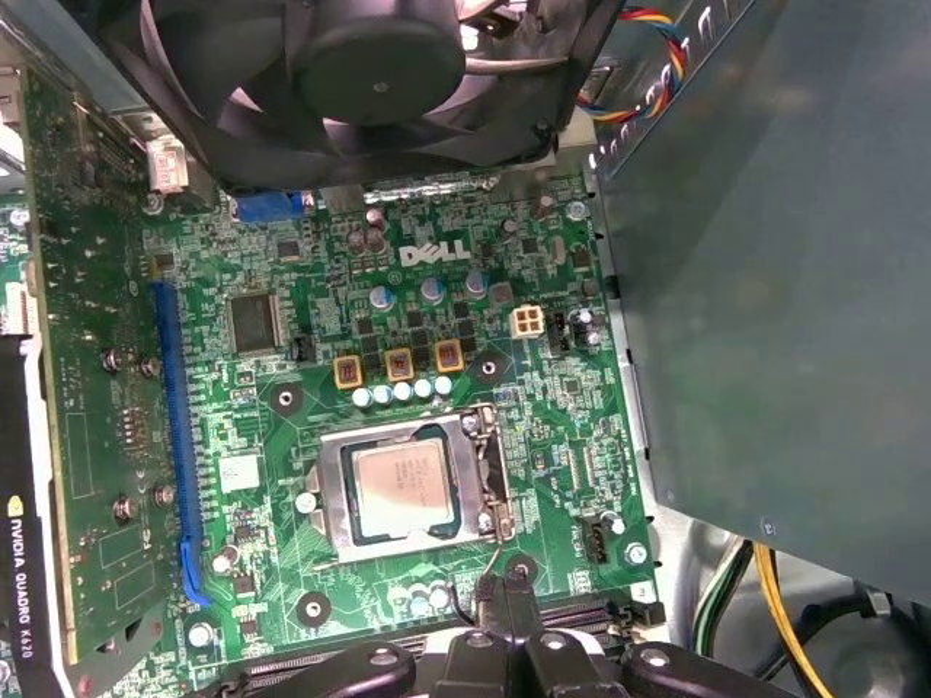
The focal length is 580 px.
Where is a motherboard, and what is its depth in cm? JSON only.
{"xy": [480, 291], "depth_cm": 21.2}
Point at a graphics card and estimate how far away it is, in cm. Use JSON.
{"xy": [73, 436], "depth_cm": 14.0}
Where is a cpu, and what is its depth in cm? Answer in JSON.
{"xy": [403, 487], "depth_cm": 20.5}
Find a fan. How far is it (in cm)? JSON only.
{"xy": [378, 58], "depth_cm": 11.5}
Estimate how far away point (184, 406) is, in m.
0.20
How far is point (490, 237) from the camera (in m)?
0.22
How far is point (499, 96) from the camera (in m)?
0.16
